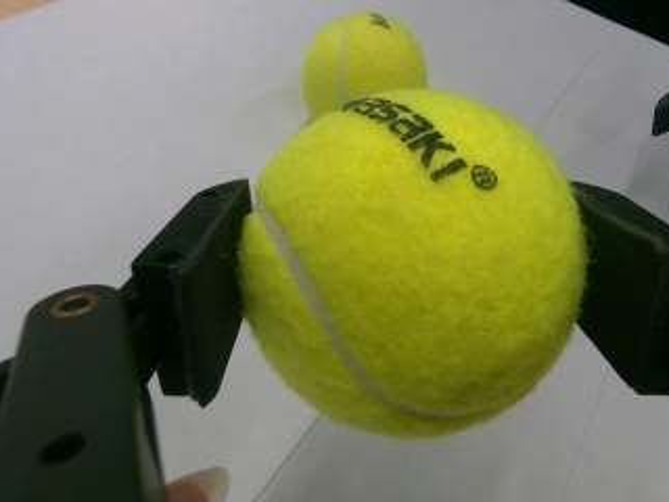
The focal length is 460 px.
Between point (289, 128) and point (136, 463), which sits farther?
point (289, 128)

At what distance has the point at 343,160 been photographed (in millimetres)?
62

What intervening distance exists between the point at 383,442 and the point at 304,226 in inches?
5.27

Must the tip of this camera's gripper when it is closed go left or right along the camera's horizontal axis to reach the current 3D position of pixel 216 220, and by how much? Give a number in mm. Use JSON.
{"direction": "left", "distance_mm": 36}

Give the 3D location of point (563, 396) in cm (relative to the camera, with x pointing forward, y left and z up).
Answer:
(18.6, -9.8, -6.2)

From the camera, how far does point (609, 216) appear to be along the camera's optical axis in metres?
0.083

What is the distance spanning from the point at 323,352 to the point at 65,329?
0.038m

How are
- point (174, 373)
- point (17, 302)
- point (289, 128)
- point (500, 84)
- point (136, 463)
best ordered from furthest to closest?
1. point (500, 84)
2. point (289, 128)
3. point (17, 302)
4. point (174, 373)
5. point (136, 463)

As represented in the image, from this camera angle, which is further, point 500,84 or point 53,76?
point 500,84

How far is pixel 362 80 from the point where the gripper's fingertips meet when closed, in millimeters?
129

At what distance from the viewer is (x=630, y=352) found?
78 mm

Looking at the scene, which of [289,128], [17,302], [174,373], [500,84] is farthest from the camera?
[500,84]

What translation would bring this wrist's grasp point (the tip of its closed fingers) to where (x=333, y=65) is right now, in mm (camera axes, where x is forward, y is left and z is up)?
(108, 14, 83)

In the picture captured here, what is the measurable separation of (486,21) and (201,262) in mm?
365

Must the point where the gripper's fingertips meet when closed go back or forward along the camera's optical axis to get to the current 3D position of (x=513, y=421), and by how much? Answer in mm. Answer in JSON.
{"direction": "forward", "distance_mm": 71}

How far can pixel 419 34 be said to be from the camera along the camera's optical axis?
13.19 inches

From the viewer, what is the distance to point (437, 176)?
5.8 centimetres

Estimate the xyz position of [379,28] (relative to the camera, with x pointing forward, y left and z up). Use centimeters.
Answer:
(21.4, -2.2, 10.6)

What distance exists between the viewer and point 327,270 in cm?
6.1

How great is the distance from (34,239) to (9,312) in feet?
0.117

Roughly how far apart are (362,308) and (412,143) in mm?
23

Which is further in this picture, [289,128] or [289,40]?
[289,40]

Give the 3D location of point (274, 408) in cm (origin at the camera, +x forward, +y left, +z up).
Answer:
(17.6, 2.2, -6.0)

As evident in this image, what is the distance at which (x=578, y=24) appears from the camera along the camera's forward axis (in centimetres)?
37.2

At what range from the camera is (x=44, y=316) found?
0.072 metres

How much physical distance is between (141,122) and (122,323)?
21.6 cm

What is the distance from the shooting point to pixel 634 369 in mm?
77
